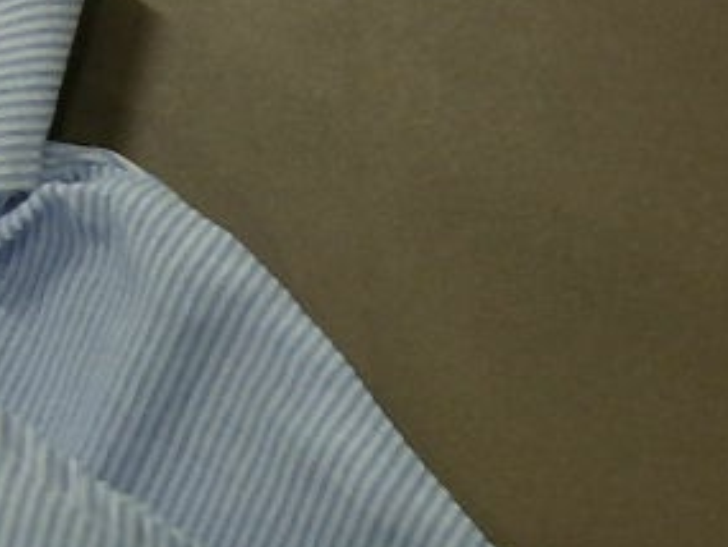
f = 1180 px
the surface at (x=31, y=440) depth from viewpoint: 0.183 m
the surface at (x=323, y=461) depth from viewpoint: 0.183 m
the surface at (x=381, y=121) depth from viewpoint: 0.198 m
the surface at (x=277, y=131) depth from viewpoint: 0.204 m
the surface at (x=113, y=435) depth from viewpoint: 0.192 m
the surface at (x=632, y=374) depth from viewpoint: 0.175 m
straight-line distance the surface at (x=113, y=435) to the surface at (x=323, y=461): 0.036 m
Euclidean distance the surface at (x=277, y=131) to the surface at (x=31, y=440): 0.066 m
